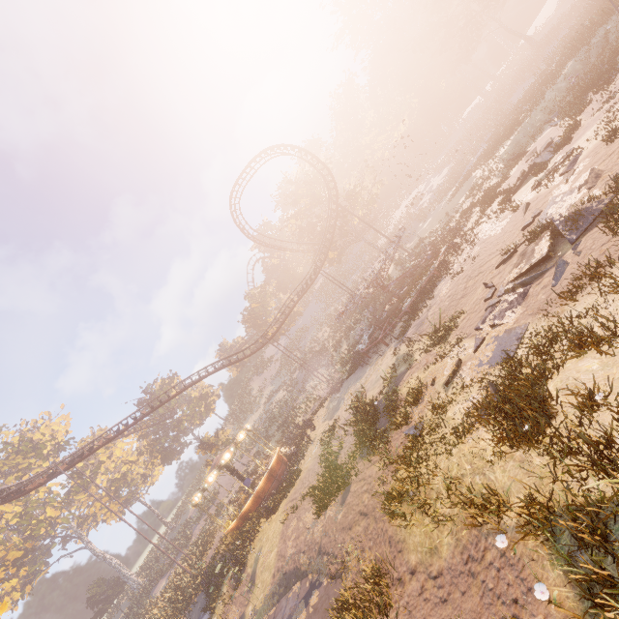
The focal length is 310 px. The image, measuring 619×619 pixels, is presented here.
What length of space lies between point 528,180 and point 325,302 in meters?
52.1

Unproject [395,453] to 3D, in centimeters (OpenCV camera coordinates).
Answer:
(308, 517, 1114)

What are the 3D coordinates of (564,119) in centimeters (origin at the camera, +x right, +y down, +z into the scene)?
(1652, -1232, 2006)

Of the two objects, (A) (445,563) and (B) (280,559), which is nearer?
(A) (445,563)

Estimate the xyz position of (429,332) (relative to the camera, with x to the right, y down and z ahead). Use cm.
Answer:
(602, 114, 1547)

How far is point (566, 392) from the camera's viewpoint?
20.6 feet

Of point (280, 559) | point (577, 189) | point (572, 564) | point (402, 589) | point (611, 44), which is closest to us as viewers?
point (572, 564)

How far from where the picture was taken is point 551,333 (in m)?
8.21

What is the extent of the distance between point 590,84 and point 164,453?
2605 inches

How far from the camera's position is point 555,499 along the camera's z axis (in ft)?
14.8

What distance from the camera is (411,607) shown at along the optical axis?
6.48 meters

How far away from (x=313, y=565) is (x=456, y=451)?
8.49m

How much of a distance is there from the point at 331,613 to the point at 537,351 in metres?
9.83

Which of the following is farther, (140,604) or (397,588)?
(140,604)

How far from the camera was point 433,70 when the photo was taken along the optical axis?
75.2 m

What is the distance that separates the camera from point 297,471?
71.4 ft

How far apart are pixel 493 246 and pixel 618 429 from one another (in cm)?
1362

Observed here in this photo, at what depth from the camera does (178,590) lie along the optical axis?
88.0 ft

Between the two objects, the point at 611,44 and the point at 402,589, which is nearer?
the point at 402,589

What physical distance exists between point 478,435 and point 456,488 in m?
1.34

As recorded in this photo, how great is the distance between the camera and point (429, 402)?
10.3 metres

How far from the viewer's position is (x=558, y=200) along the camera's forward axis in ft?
41.6

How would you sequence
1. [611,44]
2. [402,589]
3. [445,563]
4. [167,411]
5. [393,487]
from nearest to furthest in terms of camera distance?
[445,563]
[402,589]
[393,487]
[611,44]
[167,411]
